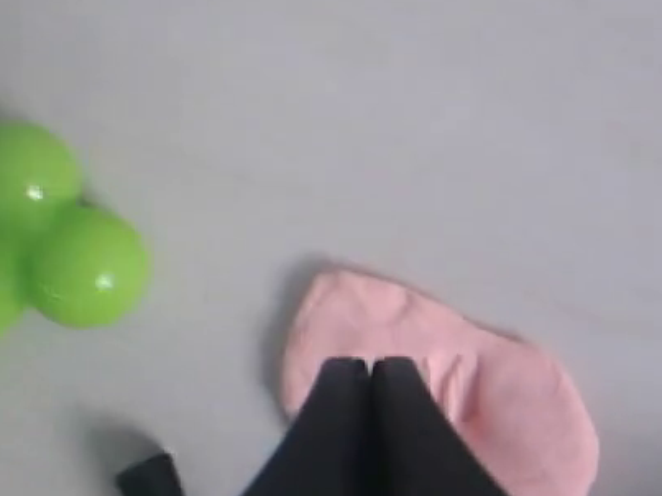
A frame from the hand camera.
the point at [142, 183] observed depth (centimetres): 22.9
depth reading for the point at [454, 394] (centimetres): 21.3
camera range to the point at [514, 242] (centimetres): 21.6
